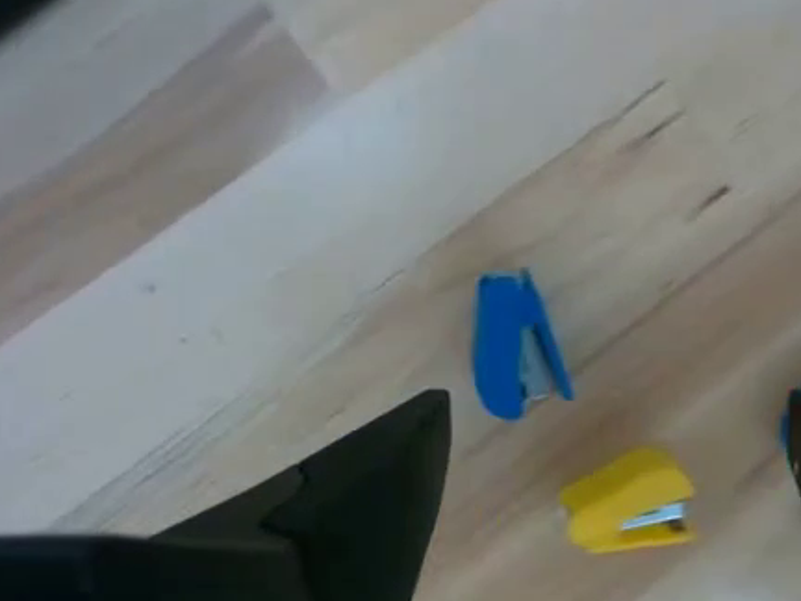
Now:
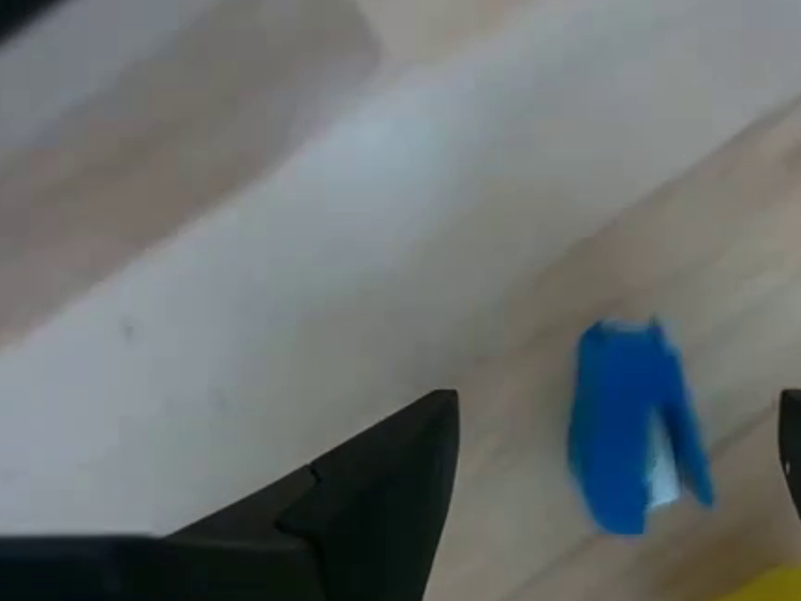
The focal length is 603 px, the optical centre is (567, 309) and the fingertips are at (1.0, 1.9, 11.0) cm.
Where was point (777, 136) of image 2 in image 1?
[614, 135]
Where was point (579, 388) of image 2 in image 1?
[477, 320]
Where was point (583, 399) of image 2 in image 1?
[474, 326]
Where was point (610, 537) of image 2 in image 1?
[497, 420]
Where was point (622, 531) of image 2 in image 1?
[505, 416]
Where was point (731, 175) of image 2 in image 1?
[581, 164]
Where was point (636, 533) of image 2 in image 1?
[516, 418]
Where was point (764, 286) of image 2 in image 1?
[610, 244]
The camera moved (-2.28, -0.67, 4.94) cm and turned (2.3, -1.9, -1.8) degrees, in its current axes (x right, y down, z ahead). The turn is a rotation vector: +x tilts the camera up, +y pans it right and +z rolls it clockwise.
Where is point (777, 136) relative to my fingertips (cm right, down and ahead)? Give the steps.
In image 1: (614, 135)
Lens distortion: small
Without the rotation = (614, 135) rotated by (-2.3, 1.9, 1.8) degrees = (639, 162)
Parallax in x = 639 − 777 = -138 px
Pixels from centre = 639 − 567 = 72 px
Depth = (focal length × move right − pixels from centre × move ahead) / parallax = (603 × (-2.28) − 72 × 4.94) / (-138) = (-1374.84 − 355.68) / (-138) = -1730.52 / (-138) = 12.5 cm
Right of the camera = (x − centre x) × depth / focal length = (777 − 567) × 12.5 / 603 = 4.4 cm
Down from the camera = (y − centre y) × depth / focal length = (136 − 309) × 12.5 / 603 = -3.6 cm
From the fingertips = (right, down, depth) − fingertips = (4.4, -3.6, 12.5) − (1.0, 1.9, 11.0) = (3.4, -5.5, 1.5) cm
Is that point where the fingertips would close? no
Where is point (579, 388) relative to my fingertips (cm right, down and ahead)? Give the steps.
In image 1: (477, 320)
Lens distortion: small
Without the rotation = (477, 320) rotated by (-2.3, 1.9, 1.8) degrees = (497, 342)
Parallax in x = 497 − 579 = -82 px
Pixels from centre = 497 − 567 = -70 px
Depth = (focal length × move right − pixels from centre × move ahead) / parallax = (603 × (-2.28) − (-70) × 4.94) / (-82) = (-1374.84 − (-345.8)) / (-82) = -1029.04 / (-82) = 12.5 cm
Right of the camera = (x − centre x) × depth / focal length = (579 − 567) × 12.5 / 603 = 0.2 cm
Down from the camera = (y − centre y) × depth / focal length = (388 − 309) × 12.5 / 603 = 1.6 cm
From the fingertips = (right, down, depth) − fingertips = (0.2, 1.6, 12.5) − (1.0, 1.9, 11.0) = (-0.8, -0.3, 1.5) cm
Is that point where the fingertips would close? maybe
